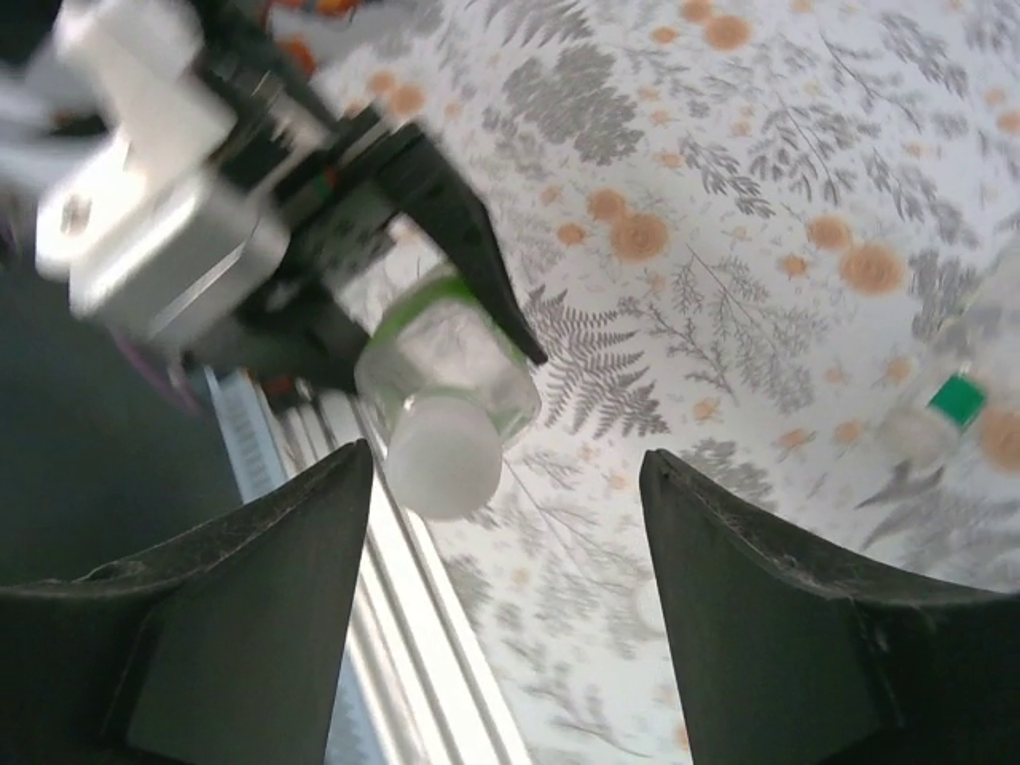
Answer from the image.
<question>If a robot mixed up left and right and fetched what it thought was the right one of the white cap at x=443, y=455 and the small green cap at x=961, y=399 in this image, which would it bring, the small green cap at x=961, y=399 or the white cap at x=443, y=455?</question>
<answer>The white cap.</answer>
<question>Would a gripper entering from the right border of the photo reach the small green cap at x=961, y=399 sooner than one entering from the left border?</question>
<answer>Yes.</answer>
